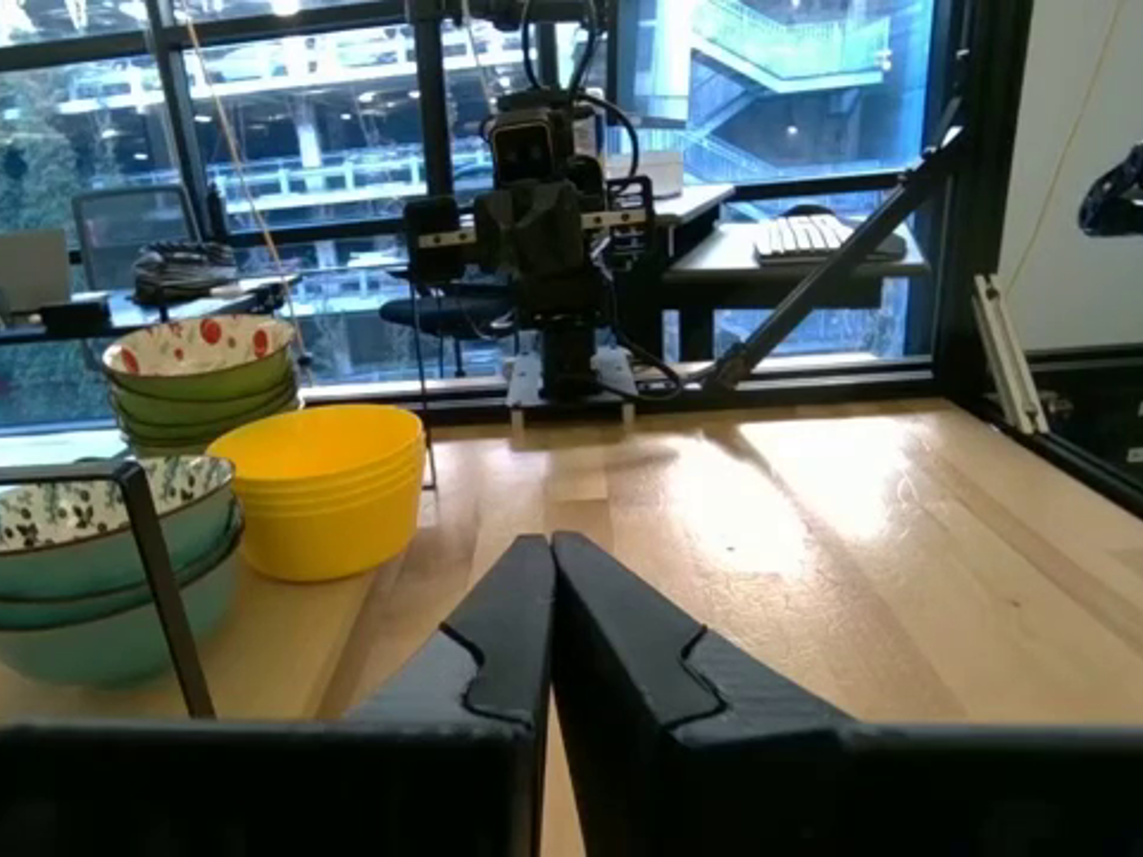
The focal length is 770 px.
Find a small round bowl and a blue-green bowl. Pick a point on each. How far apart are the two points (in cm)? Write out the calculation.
Small round bowl: at (222, 372), depth ~ 46.5 cm
Blue-green bowl: at (58, 567), depth ~ 27.1 cm
Difference across the image ~ 8.5 cm
Depth difference = 46.5 - 27.1 = 19.4 cm
Total distance = sqrt(difference across the image**2 + depth difference**2) = sqrt(8.5**2 + 19.4**2) = 21.2 cm
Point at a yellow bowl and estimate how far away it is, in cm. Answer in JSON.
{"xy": [317, 448], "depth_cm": 45.5}
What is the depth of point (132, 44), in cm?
302.8
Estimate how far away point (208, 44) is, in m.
3.059
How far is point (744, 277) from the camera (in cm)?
109.0
